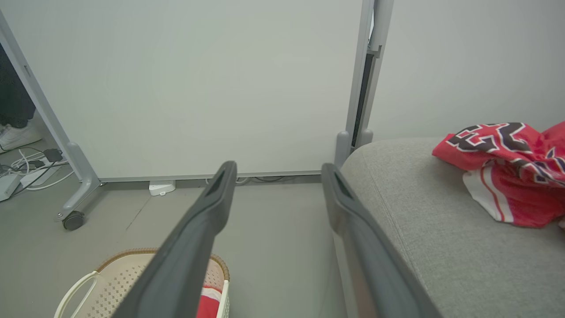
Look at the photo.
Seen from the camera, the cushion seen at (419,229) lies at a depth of 26.5 centimeters.
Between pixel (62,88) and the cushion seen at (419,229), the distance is 95.8 centimeters.
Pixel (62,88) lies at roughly 62.3 centimeters from the camera.
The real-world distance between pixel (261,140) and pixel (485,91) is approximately 73.1 centimeters.
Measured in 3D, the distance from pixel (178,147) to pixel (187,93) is 20.2 centimeters.
